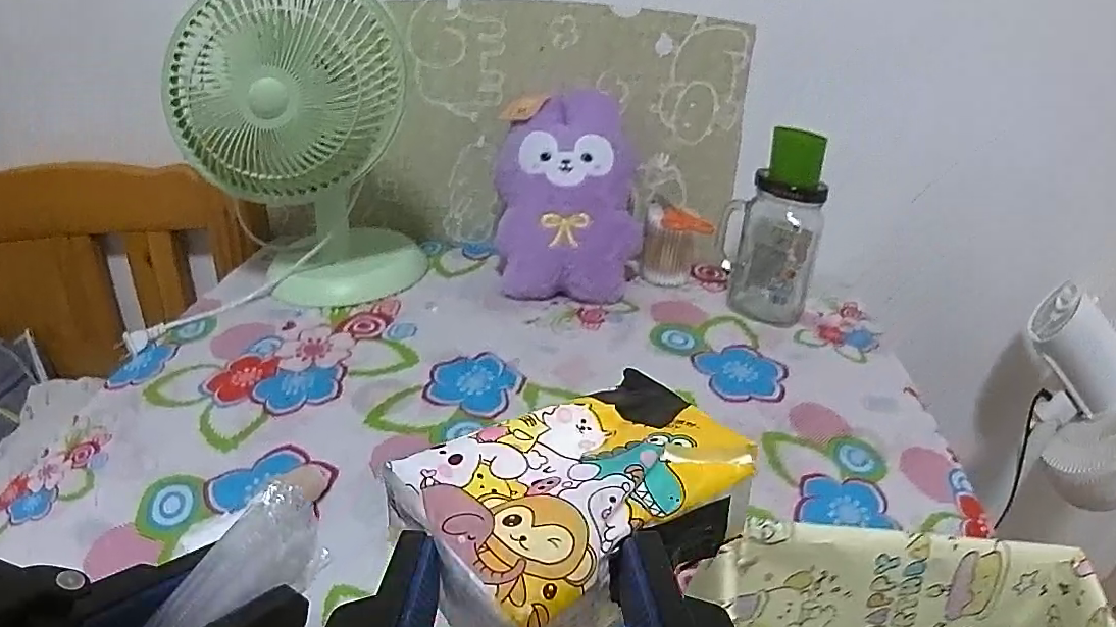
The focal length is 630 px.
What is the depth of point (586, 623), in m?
0.12
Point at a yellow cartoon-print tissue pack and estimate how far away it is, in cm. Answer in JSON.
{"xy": [524, 505], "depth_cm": 12.2}
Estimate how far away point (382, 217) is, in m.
0.73
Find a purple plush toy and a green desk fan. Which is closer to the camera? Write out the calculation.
Purple plush toy: at (564, 173), depth ~ 57.6 cm
Green desk fan: at (287, 76), depth ~ 42.3 cm
Compare the depths: 42.3 < 57.6
Closer: green desk fan
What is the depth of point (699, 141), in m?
0.64
